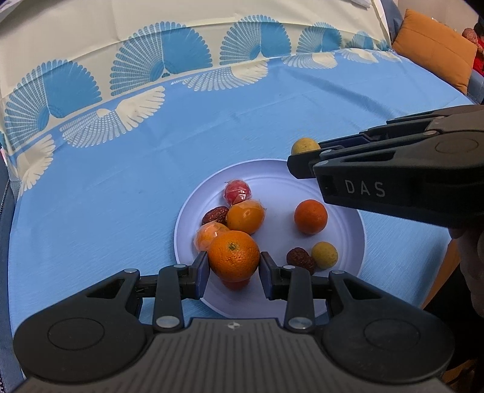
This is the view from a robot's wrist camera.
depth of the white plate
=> 28.7 cm
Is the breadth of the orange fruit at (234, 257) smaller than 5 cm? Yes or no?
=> Yes
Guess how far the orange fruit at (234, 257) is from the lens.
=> 13.8 cm
